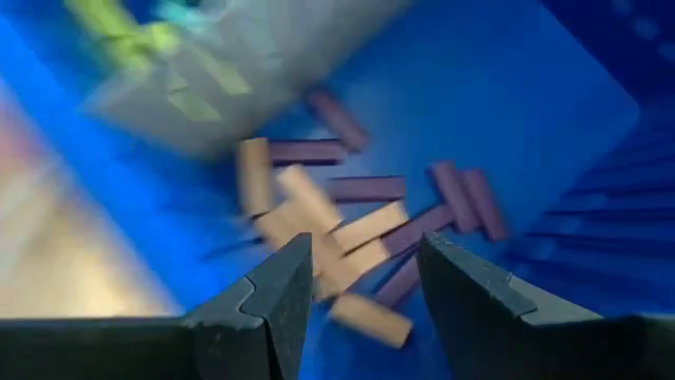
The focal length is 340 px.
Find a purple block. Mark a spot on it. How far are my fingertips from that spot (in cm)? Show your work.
Where the fingertips would meet: at (369, 250), depth: about 10.9 cm
Purple block: at (350, 189), depth: about 34.5 cm
Forward = object depth - fingertip depth = 34.5 - 10.9 = 23.6 cm
Right of the fingertips: about 0.4 cm
Down from the fingertips: about -2.1 cm
Distance = sqrt(forward^2 + right^2 + down^2) = sqrt(23.6^2 + 0.4^2 + (-2.1)^2) = 23.7 cm
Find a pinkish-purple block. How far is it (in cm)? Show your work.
Pixel: (481, 195)
Opposite edges: (469, 170), (501, 238)
Span in pixels = sqrt((501 - 469)^2 + (238 - 170)^2) = 75 px
Physical span: about 7.5 cm
Distance = focal length * physical span / span in pixels = 340 * 7.5 / 75 = 34.0 cm
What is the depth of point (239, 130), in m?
0.32
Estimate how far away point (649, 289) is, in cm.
19.8
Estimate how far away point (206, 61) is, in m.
0.21
